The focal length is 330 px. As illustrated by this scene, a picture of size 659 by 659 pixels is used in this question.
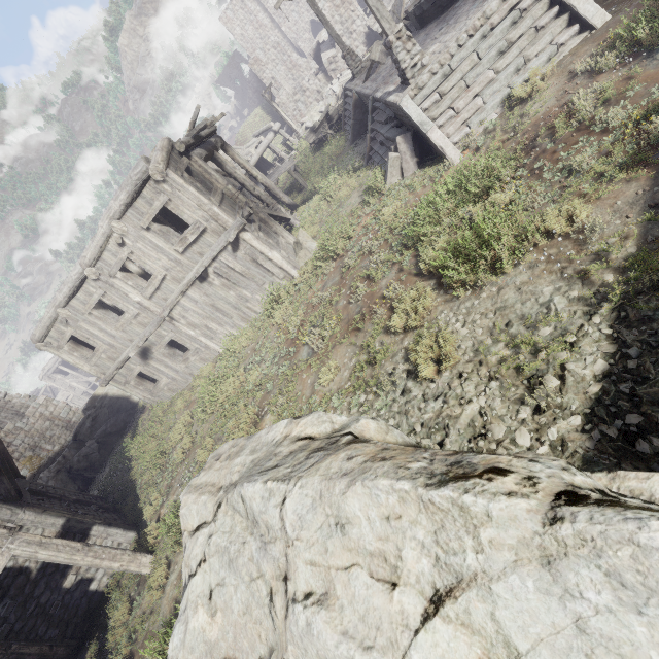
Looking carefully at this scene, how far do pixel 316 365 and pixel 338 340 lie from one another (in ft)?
2.65

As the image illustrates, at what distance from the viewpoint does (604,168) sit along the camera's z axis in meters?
4.93

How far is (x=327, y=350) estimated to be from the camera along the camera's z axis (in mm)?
7703

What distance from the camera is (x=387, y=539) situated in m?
2.10

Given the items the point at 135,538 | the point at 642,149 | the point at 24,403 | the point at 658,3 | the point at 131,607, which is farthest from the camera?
the point at 24,403

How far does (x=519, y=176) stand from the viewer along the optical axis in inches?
253

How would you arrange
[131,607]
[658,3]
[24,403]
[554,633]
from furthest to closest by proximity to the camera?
[24,403], [131,607], [658,3], [554,633]

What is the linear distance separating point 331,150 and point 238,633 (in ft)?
61.4

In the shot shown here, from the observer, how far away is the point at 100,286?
1156 cm

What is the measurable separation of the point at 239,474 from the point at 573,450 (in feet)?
12.4

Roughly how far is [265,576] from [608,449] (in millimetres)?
3467

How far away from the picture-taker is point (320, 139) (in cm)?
2105

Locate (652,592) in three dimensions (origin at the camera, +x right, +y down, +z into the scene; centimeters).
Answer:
(130, 106, 133)

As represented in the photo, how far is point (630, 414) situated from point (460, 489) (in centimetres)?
262

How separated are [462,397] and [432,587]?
3.08 metres

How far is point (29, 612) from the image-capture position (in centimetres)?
816

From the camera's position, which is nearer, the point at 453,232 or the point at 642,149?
the point at 642,149

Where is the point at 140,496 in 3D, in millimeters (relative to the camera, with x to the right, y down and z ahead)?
(-6474, 5733, 11289)

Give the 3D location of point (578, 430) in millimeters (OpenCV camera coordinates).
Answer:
(2622, 1070, 3475)

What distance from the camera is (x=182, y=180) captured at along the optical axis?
9.77 metres

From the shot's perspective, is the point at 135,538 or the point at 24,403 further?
the point at 24,403

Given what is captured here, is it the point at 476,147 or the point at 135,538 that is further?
the point at 135,538

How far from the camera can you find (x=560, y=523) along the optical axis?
1.57 m
